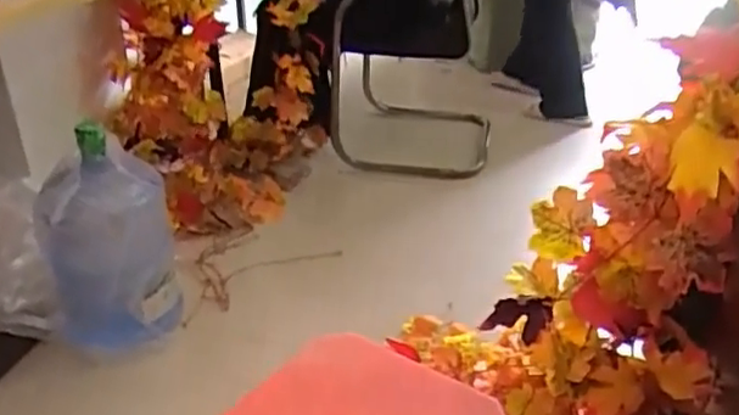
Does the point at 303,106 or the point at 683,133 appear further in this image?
the point at 303,106

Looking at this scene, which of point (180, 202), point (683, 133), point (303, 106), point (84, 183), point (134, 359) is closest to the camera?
point (683, 133)

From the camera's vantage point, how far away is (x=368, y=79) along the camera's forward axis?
9.687 ft

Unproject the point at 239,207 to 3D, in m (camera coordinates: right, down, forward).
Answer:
(-0.401, 0.000, 2.264)

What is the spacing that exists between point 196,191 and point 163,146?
205mm

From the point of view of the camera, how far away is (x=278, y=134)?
2586 mm

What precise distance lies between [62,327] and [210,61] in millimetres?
959

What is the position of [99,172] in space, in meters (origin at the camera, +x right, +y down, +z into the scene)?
(-0.572, -0.075, 1.554)

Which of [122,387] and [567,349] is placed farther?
[122,387]

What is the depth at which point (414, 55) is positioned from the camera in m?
2.822

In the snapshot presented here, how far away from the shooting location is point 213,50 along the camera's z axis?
230.2 cm

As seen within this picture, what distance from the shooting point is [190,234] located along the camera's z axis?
217.4 centimetres

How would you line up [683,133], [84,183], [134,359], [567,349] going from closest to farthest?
1. [683,133]
2. [567,349]
3. [84,183]
4. [134,359]

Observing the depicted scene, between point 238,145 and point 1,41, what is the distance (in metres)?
0.822

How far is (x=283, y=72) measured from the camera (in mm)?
2417

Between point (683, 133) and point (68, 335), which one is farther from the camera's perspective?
point (68, 335)

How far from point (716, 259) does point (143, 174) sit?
1.234 metres

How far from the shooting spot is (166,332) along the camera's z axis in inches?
64.94

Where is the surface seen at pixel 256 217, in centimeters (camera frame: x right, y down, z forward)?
(-35.7, 3.1, 231.6)

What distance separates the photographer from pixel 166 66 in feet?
7.334

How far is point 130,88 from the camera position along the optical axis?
243.7 centimetres

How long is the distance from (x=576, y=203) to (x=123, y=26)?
6.158 feet

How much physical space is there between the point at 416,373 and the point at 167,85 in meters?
1.703
